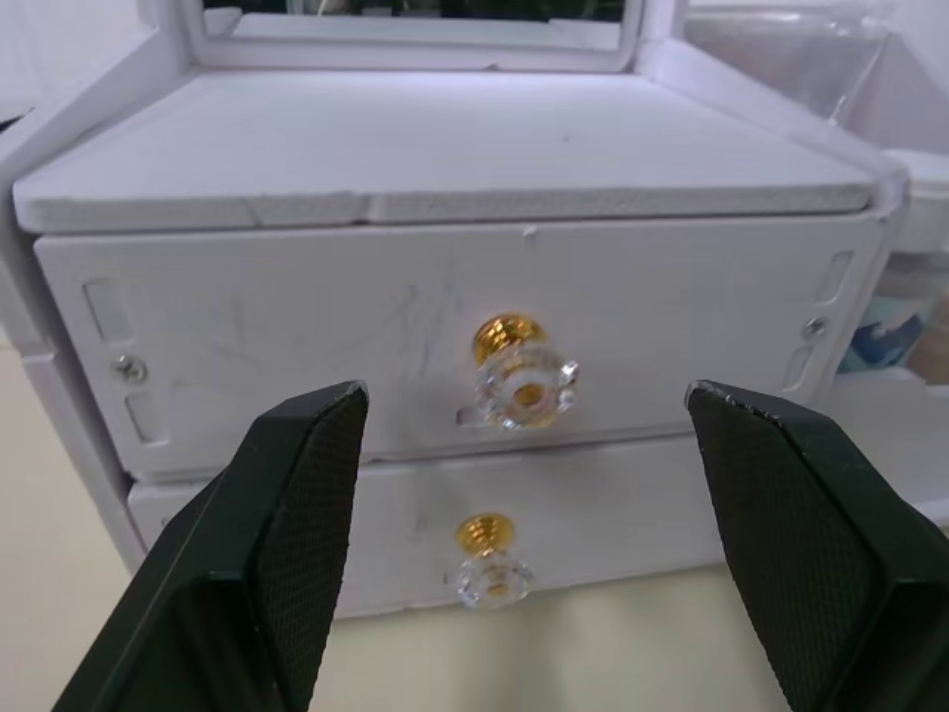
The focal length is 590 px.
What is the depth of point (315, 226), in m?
0.09
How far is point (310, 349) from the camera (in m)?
0.10
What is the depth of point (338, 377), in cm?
10.9
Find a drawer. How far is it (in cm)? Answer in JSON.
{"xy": [239, 322], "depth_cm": 10.0}
